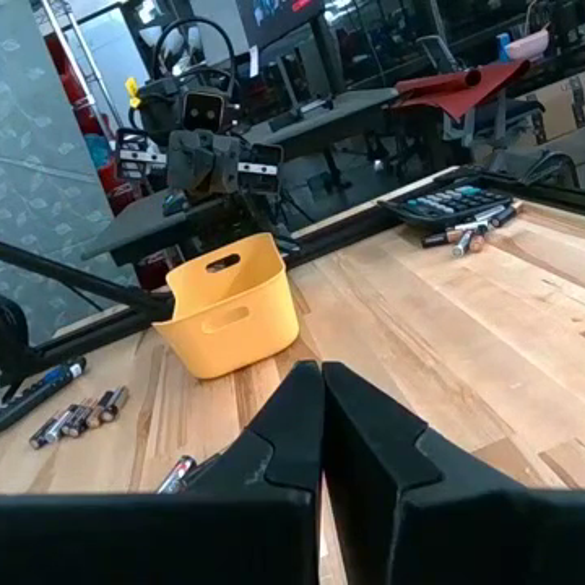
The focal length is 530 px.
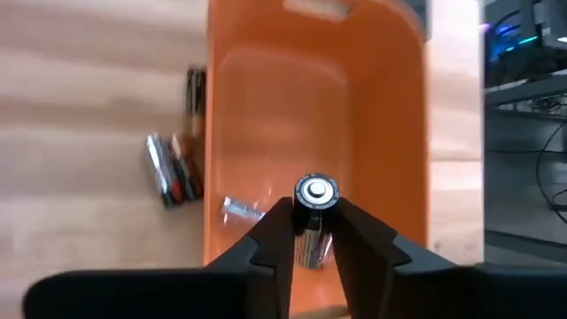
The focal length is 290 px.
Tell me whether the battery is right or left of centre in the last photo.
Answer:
left
